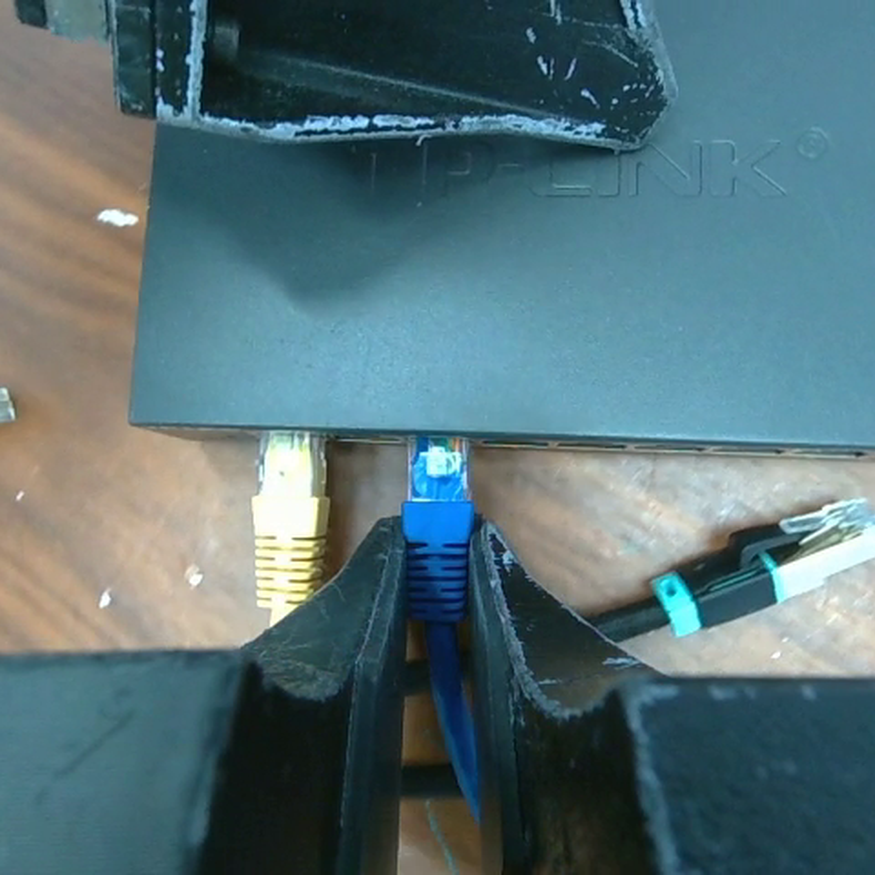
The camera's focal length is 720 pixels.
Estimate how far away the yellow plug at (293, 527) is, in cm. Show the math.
Physical size: about 1.4 cm
Opposite edges: (254, 527), (327, 527)
Size in the image = 327 - 254 = 73 px
Depth = focal length * physical size / size in the image = 720 * 1.4 / 73 = 13.8 cm
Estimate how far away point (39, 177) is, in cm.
17.0
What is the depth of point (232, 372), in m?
0.134
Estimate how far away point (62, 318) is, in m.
0.167
